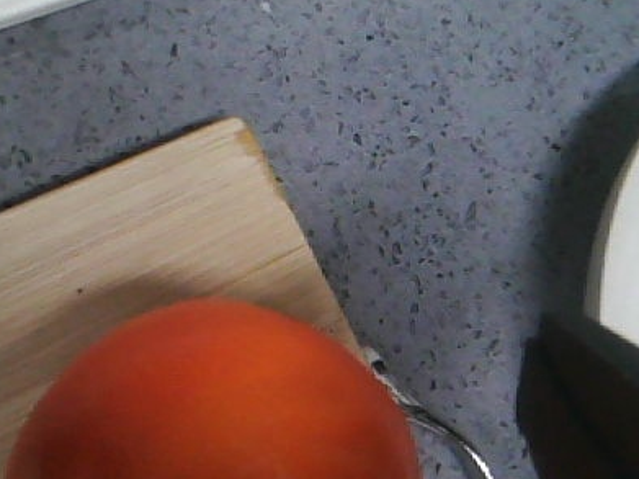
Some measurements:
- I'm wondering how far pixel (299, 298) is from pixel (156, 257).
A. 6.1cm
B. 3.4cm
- B. 3.4cm
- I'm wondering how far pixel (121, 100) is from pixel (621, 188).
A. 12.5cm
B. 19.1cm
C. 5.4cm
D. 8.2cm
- A. 12.5cm
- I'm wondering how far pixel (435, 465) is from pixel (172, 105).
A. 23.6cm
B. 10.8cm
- B. 10.8cm
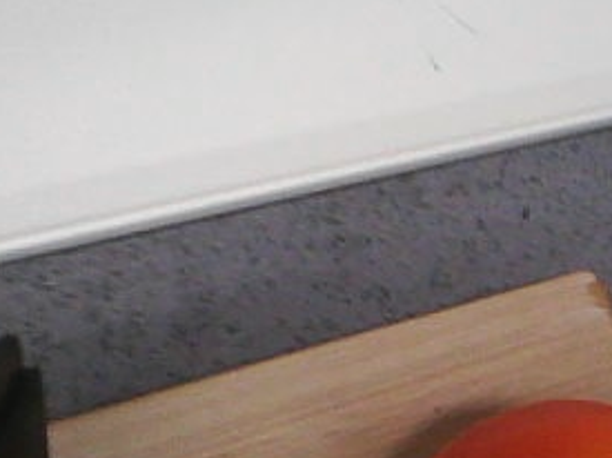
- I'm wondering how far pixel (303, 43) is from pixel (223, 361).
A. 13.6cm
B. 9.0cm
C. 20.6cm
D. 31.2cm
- B. 9.0cm
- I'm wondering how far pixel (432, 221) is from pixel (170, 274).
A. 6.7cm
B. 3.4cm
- A. 6.7cm
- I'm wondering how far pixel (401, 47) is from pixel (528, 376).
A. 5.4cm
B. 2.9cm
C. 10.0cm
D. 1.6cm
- C. 10.0cm
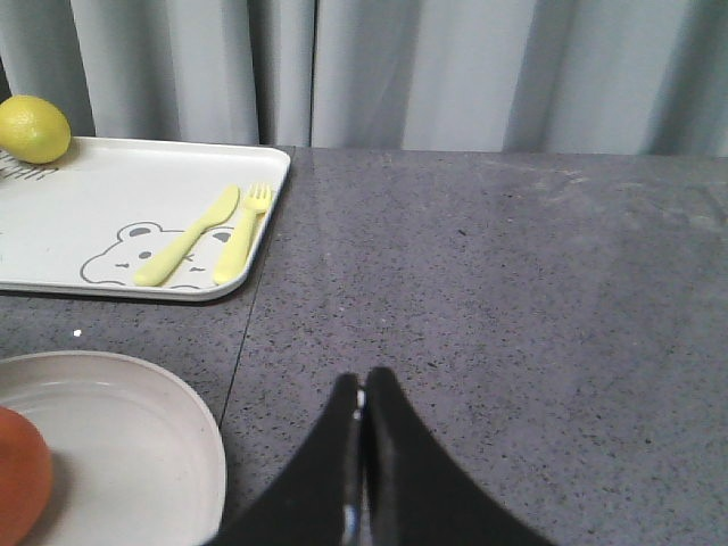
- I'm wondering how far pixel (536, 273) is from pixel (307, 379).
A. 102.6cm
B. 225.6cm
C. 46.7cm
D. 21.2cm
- D. 21.2cm
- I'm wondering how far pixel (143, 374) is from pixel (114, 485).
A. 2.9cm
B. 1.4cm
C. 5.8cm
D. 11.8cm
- C. 5.8cm
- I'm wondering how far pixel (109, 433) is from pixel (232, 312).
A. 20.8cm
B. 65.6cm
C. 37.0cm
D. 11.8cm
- D. 11.8cm
